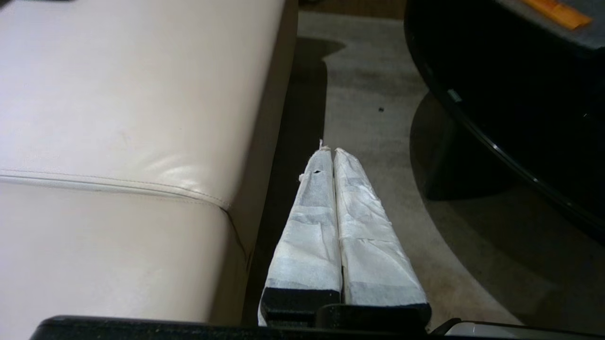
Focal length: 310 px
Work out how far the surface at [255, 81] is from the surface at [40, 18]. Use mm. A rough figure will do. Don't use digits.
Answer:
four hundred ten millimetres
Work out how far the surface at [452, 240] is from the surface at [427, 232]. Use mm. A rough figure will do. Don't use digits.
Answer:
sixty-four millimetres
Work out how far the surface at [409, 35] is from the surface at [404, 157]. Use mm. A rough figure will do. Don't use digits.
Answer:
four hundred fifty-five millimetres
